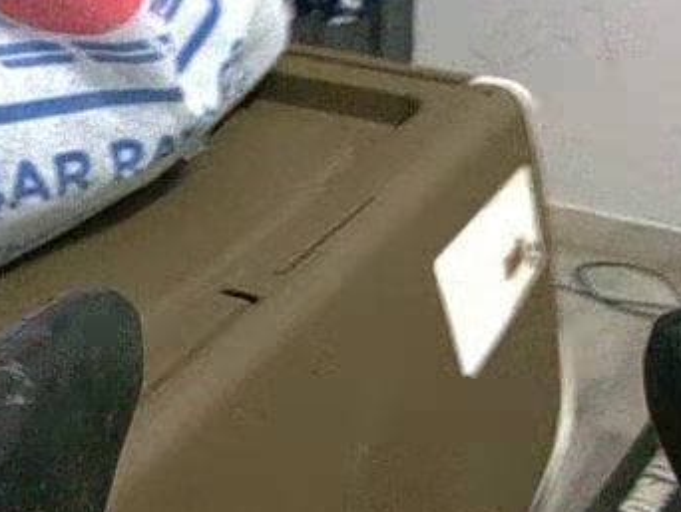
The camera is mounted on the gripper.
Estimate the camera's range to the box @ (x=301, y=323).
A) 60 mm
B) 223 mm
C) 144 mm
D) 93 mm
B
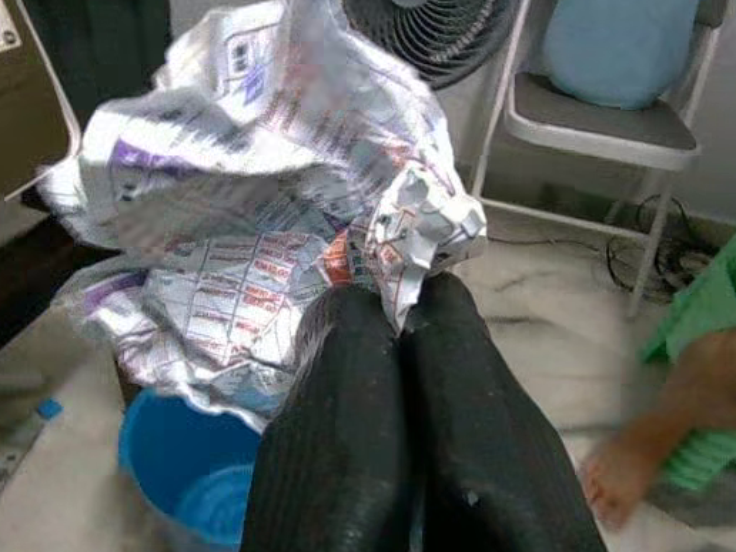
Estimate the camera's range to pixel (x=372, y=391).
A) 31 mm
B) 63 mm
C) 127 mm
B
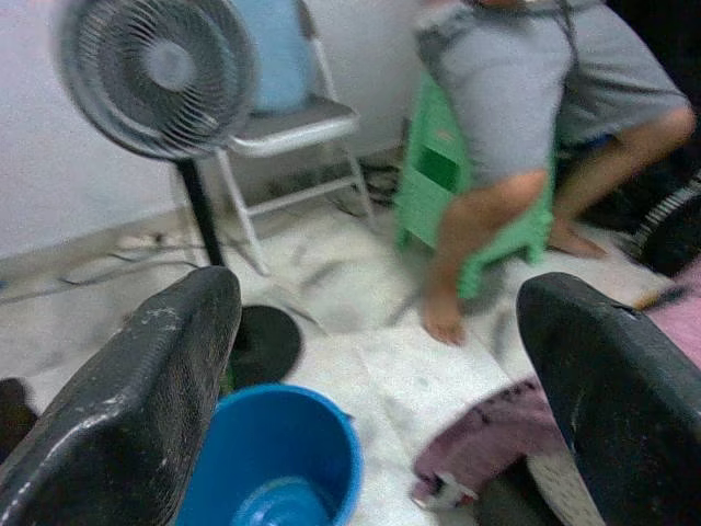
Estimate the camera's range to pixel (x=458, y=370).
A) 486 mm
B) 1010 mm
B
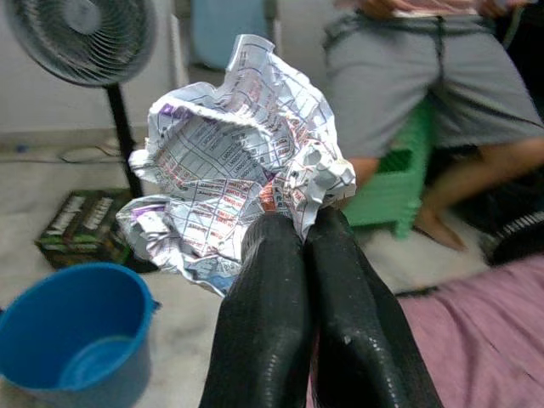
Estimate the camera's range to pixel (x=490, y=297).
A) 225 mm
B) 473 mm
B
